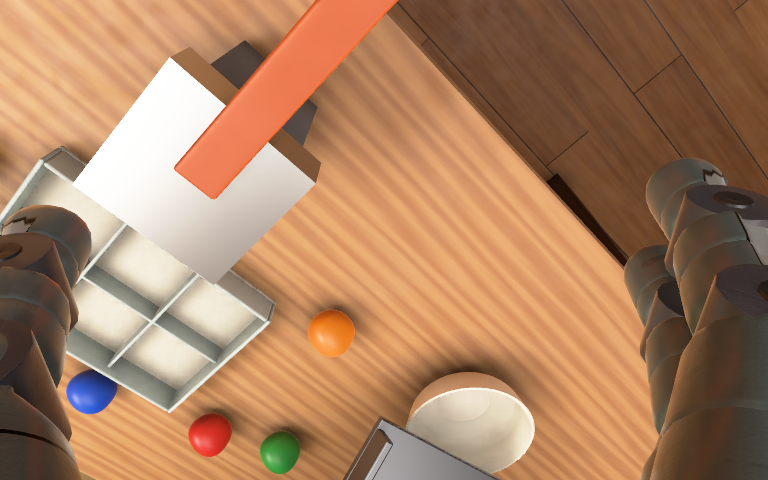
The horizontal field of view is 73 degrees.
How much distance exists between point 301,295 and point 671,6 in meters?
1.139

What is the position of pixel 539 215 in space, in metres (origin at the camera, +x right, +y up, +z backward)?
(0.135, 0.021, -0.453)

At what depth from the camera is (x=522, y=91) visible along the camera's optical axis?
4.114ft

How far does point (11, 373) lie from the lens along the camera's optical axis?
0.073 meters

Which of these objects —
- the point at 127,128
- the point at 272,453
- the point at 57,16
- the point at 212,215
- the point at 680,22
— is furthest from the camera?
the point at 680,22

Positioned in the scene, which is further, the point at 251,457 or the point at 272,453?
the point at 251,457

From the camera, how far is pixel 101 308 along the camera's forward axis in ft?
1.609

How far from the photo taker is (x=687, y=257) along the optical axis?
9.1 cm

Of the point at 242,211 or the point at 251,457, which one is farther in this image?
the point at 251,457

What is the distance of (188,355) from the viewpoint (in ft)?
1.705

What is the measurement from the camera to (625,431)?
1.925 feet

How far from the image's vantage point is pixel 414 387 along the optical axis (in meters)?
0.551

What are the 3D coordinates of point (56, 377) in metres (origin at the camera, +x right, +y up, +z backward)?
(-0.056, -0.023, -0.089)

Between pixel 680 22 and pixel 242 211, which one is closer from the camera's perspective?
pixel 242 211

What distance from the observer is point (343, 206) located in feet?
1.467

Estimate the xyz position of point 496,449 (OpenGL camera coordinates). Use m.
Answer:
(0.119, -0.221, -0.552)

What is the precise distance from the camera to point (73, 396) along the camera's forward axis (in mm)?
497

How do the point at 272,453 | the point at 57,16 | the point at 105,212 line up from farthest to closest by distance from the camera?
the point at 272,453 → the point at 105,212 → the point at 57,16

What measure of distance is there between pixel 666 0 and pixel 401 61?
1062mm

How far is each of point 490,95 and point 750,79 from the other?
0.618 metres

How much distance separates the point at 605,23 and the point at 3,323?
52.44 inches

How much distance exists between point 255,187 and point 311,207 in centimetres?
17.2

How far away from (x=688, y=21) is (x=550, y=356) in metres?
1.032
